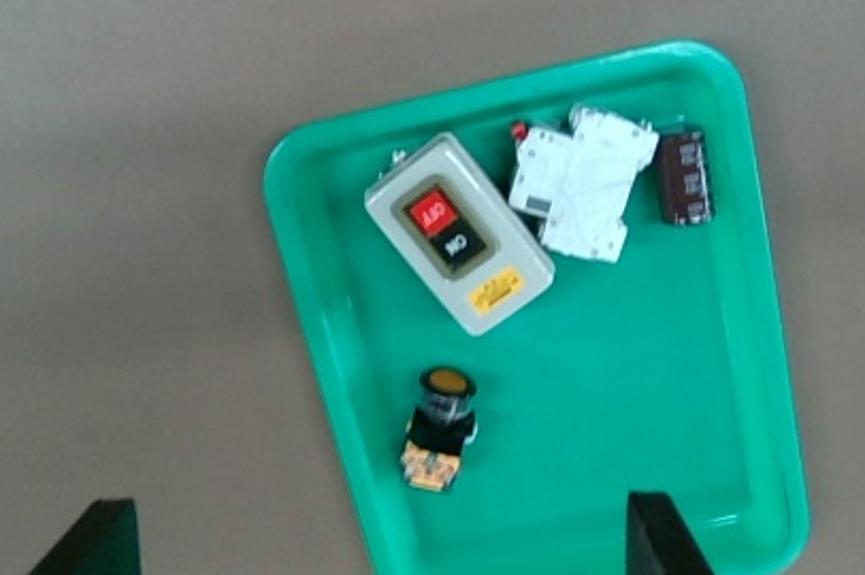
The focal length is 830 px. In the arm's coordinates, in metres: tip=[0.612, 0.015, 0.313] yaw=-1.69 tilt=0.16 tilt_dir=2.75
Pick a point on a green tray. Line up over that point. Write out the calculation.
Green tray: pixel (638, 380)
Spot straight below the gripper: (441, 194)
Error right in the picture ≈ 0.114 m
Error up in the picture ≈ -0.129 m
Picture right, in the arm's axes = (cos(yaw), sin(yaw)) = (cos(-1.69), sin(-1.69)) = (-0.119, -0.993)
Picture up, in the arm's axes = (-sin(yaw), cos(yaw)) = (0.993, -0.119)
Move = error right · picture right + error up · picture up = 0.114 · (-0.119, -0.993) + (-0.129) · (0.993, -0.119) = (-0.142, -0.098) m
New position = tip + move = (0.612, 0.015) + (-0.142, -0.098) = (0.470, -0.083) m
Distance to move = √((-0.142)² + (-0.098)²) = 0.173 m
Lined up already (within 0.02 m)? 0.173 ≥ 0.02, so no
